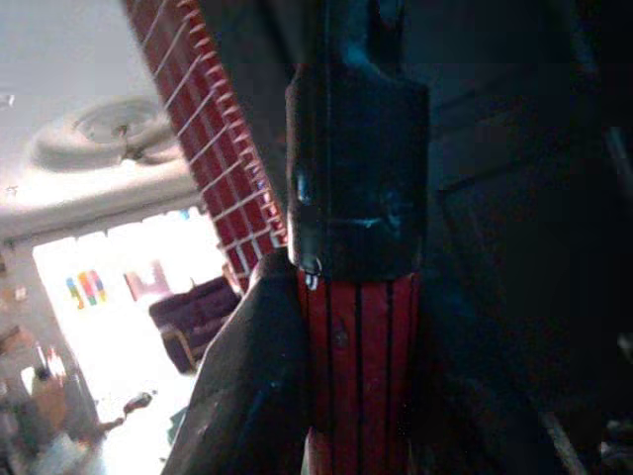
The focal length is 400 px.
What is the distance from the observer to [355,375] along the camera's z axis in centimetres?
6.6

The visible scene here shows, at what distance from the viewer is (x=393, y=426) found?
0.070 metres

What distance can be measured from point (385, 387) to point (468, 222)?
536 millimetres

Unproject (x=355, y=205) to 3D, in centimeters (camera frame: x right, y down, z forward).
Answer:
(0.5, -0.4, 5.8)

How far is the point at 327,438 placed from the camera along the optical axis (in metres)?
0.072

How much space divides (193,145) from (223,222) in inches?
5.17

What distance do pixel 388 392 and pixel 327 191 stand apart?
3.5cm

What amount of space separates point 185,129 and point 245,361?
65.0cm

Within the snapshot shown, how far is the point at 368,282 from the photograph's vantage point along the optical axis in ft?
0.200

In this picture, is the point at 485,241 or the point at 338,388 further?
the point at 485,241

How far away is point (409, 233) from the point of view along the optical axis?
0.198 ft

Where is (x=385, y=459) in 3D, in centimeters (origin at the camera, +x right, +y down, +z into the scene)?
(1.2, 4.0, 7.2)

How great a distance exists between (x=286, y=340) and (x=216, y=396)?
0.042 feet

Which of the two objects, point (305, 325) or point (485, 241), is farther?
point (485, 241)

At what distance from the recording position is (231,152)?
23.01 inches

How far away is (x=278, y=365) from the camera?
0.059 metres

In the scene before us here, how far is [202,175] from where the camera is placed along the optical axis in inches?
25.35

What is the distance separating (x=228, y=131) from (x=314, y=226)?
21.86 inches

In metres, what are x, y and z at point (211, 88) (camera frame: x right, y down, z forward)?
(-0.156, -0.212, 0.584)

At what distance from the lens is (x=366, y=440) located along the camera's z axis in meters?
0.071
